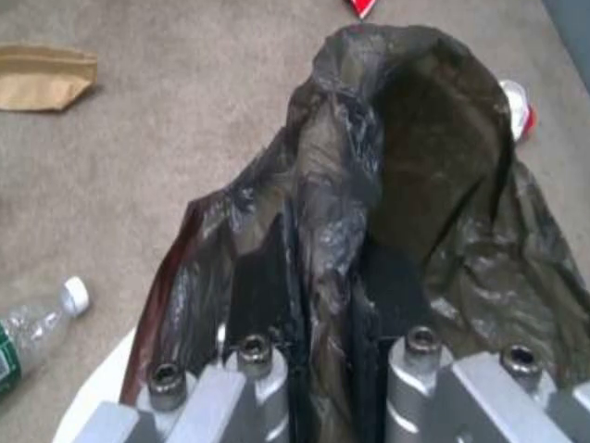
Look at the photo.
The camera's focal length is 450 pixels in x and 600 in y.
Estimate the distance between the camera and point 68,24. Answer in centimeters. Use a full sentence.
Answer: From the viewpoint of this photo, point 68,24 is 83.2 cm away.
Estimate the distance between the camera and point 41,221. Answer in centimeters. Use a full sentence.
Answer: From the viewpoint of this photo, point 41,221 is 60.3 cm away.
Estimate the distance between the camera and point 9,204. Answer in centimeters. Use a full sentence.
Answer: From the viewpoint of this photo, point 9,204 is 60.5 cm away.
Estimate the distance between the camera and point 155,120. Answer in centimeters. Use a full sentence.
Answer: From the viewpoint of this photo, point 155,120 is 75.1 cm away.
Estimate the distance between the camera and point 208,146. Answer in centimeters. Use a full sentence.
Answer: From the viewpoint of this photo, point 208,146 is 74.5 cm away.
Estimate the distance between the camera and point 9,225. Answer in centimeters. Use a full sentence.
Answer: From the viewpoint of this photo, point 9,225 is 58.9 cm away.
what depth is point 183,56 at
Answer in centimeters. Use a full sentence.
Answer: In camera coordinates, point 183,56 has a depth of 85.5 cm.
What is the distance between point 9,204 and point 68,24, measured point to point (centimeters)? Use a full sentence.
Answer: Point 9,204 and point 68,24 sit about 34.6 cm from each other.
